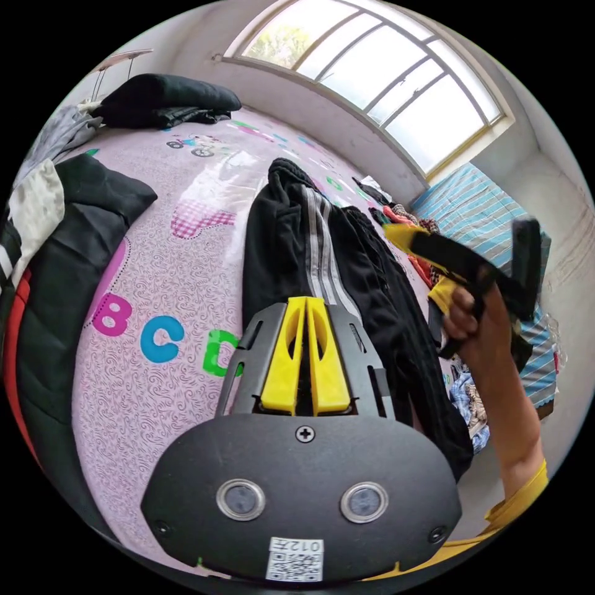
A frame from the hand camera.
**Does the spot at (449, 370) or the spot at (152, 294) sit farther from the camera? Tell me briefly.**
The spot at (449, 370) is farther.

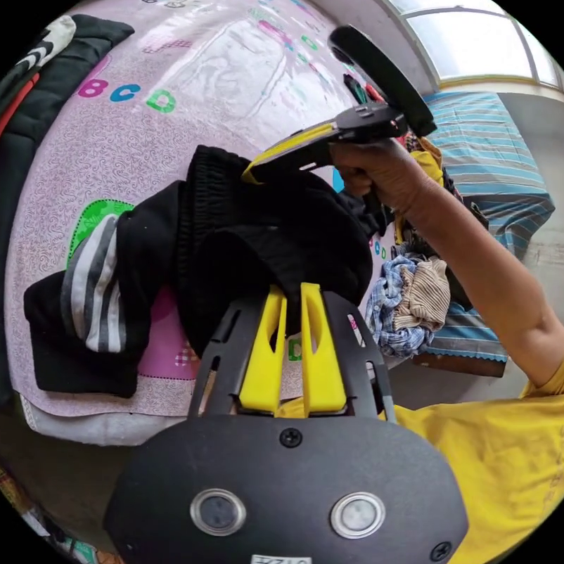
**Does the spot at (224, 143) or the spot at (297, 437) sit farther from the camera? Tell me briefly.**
The spot at (224, 143) is farther.

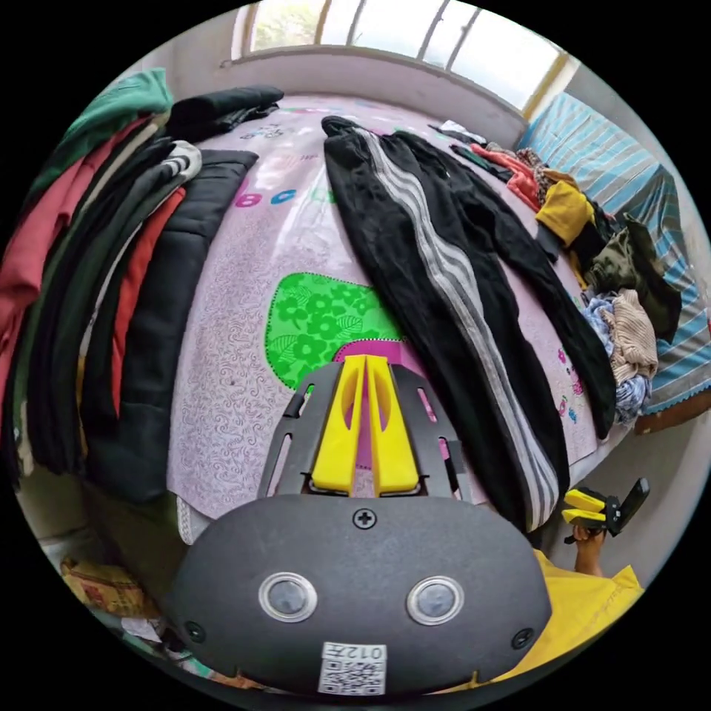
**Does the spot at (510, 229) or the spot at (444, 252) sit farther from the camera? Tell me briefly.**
The spot at (510, 229) is farther.

